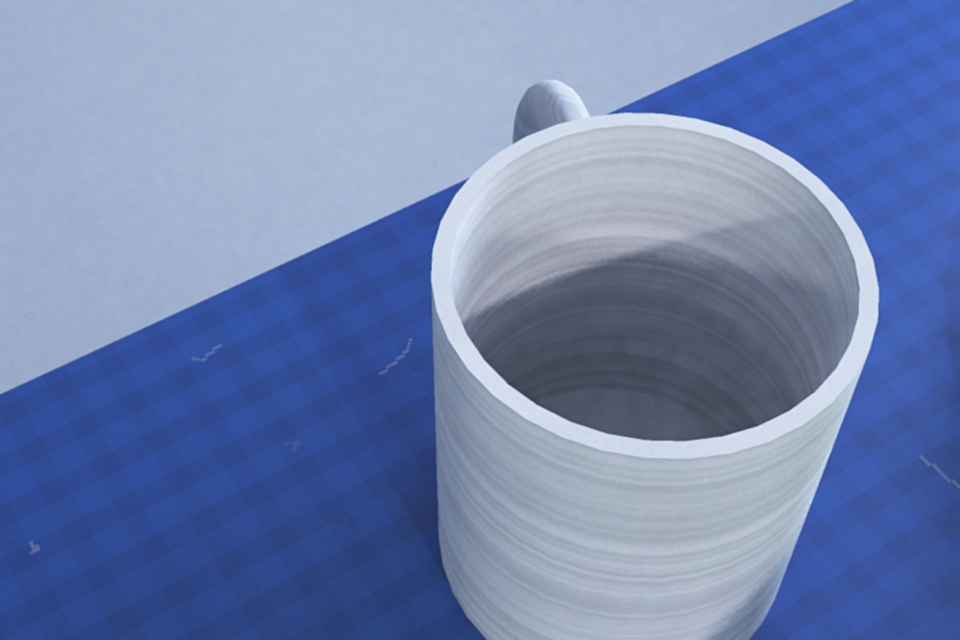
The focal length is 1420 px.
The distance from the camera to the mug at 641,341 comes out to 0.30 m.
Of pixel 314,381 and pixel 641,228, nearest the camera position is pixel 641,228.
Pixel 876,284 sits 0.23 m from the camera.
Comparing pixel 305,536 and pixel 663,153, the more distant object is pixel 305,536.
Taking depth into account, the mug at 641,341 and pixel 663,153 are 0.06 m apart.
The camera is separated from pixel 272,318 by 0.33 m.
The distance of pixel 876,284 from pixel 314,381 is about 0.14 m.
